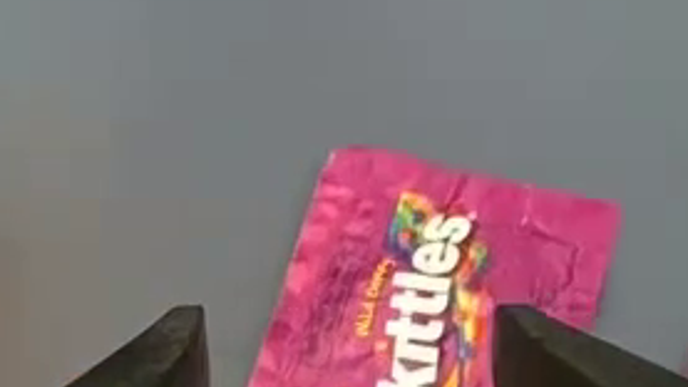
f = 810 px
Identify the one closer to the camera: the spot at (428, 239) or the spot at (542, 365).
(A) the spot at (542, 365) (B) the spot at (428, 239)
(A) the spot at (542, 365)
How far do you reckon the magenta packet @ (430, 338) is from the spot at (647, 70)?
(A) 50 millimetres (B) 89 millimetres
(B) 89 millimetres
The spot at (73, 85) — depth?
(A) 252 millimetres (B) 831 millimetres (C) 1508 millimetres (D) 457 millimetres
(A) 252 millimetres
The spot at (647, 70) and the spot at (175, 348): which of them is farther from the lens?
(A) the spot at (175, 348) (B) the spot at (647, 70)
(B) the spot at (647, 70)
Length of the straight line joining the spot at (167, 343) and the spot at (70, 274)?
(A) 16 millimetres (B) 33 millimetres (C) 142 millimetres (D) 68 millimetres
(C) 142 millimetres
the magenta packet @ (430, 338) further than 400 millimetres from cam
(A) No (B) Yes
(A) No
